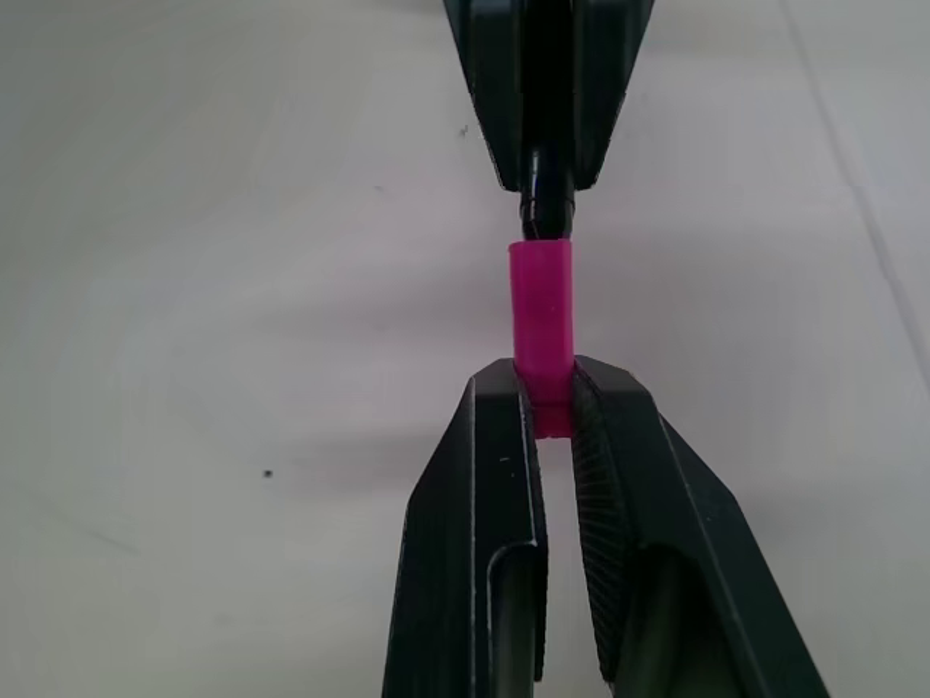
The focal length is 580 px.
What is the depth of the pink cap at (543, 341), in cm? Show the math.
Real size ≈ 3.1 cm
Edge pixels: (540, 241), (546, 437)
Size in pixels = √((546 − 540)² + (437 − 241)²) = 196 px
Depth = focal length × real size / size in pixels = 580 × 3.1 / 196 = 9.2 cm
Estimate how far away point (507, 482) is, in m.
0.064
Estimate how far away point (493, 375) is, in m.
0.089
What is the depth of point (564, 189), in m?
0.093
